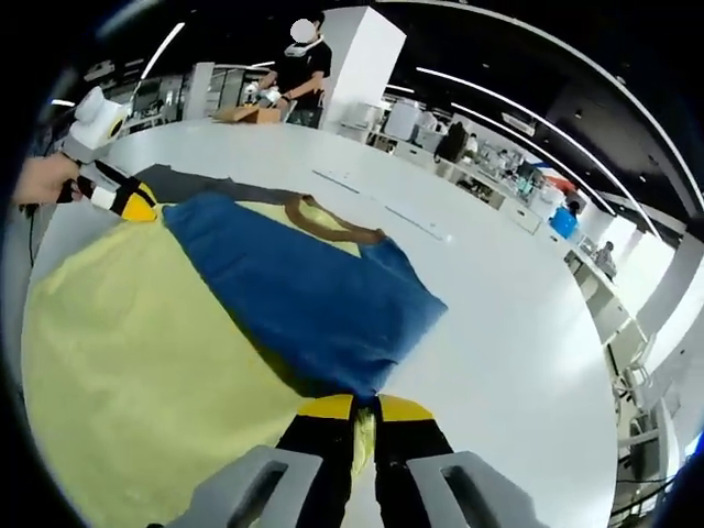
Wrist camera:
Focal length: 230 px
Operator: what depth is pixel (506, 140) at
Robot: 426.9 centimeters
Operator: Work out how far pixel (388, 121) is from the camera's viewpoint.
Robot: 190.1 centimeters
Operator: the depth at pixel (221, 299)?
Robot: 15.0 centimeters
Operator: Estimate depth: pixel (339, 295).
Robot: 18.5 centimeters
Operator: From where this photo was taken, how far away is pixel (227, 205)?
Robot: 24.1 centimeters
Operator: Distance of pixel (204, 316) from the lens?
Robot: 13.6 centimeters
